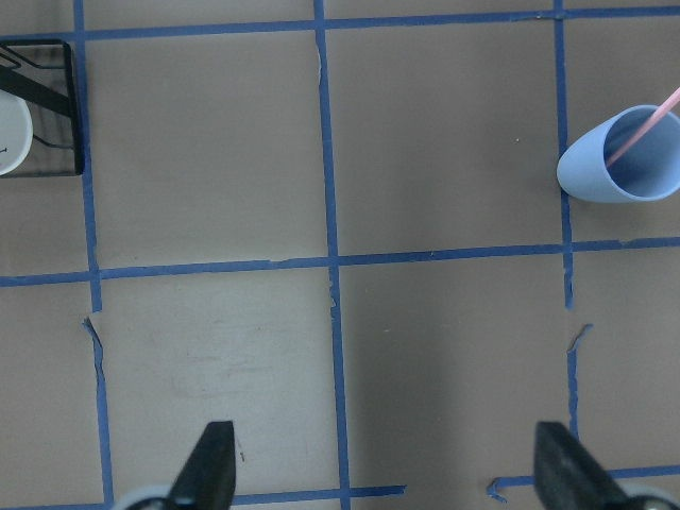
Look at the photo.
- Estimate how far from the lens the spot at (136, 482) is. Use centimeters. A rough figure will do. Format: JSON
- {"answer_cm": 50}
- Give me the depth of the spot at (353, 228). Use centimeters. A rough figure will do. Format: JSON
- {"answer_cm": 50}
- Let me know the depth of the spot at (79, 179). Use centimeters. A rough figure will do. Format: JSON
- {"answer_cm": 49}
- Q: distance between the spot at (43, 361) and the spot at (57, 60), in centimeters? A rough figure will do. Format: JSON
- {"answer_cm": 30}
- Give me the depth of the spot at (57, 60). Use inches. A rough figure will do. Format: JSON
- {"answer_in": 19}
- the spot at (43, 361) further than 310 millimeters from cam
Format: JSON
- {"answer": true}
